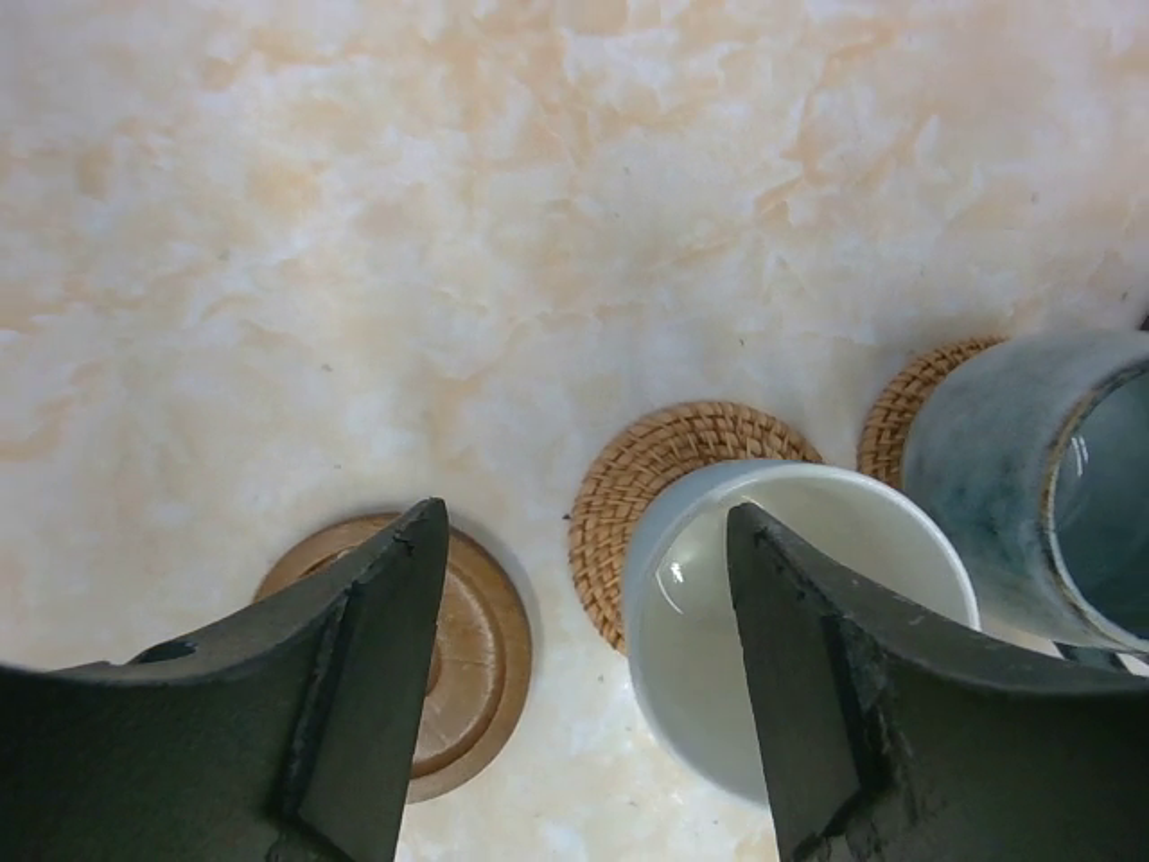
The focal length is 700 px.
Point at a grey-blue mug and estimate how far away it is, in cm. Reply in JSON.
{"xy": [1027, 448], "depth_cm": 18.0}
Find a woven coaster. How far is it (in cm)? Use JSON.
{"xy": [684, 439], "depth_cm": 26.4}
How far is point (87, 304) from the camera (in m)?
0.269
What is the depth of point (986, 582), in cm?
20.1
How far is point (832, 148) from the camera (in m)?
0.265
